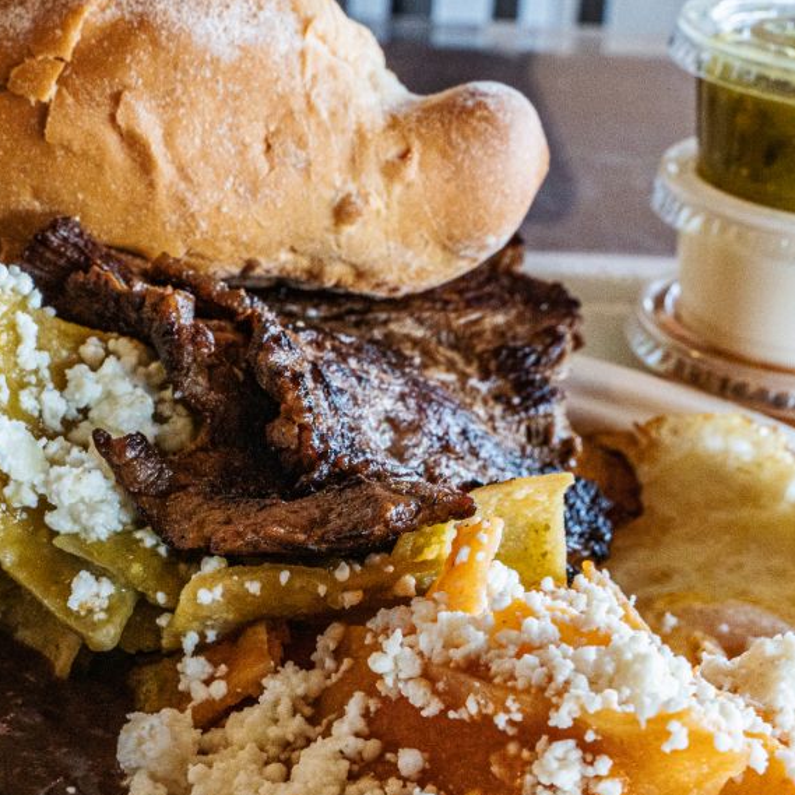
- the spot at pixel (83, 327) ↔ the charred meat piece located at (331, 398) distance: 0.041 metres.
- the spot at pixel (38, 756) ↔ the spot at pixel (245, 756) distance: 0.031 metres.
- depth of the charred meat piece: 0.309 metres.
